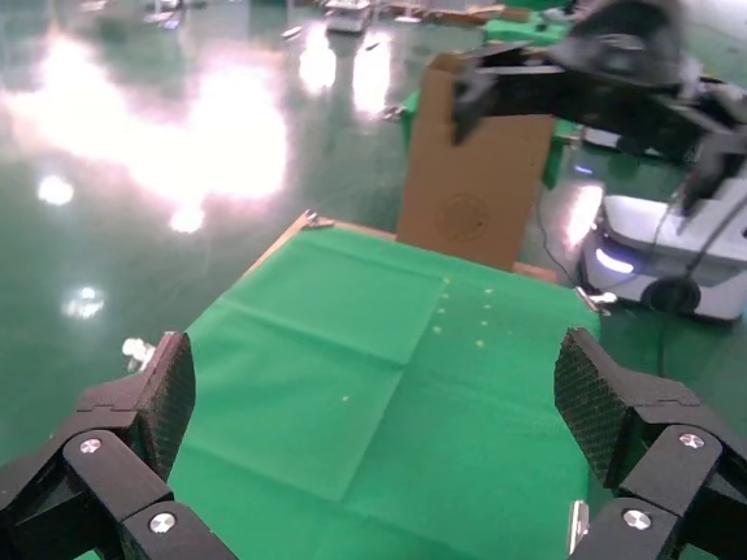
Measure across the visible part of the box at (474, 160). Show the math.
True size ≈ 39.3 cm
Endpoints: (411, 146), (540, 176)
Size in pixels = sqrt((540 - 411)^2 + (176 - 146)^2) = 132 px
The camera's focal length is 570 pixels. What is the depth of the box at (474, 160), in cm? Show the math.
Depth = focal length * true size / size in pixels = 570 * 39.3 / 132 = 169.7 cm
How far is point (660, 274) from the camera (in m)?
2.158
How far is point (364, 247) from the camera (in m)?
1.085
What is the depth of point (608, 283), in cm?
225.3
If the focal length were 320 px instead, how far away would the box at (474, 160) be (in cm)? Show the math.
Depth = focal length * true size / size in pixels = 320 * 39.3 / 132 = 95.3 cm
